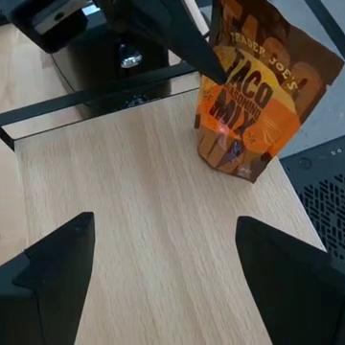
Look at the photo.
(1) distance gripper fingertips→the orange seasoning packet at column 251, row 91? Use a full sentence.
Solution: The separation between the fingertips and the orange seasoning packet at column 251, row 91 measures 105 mm.
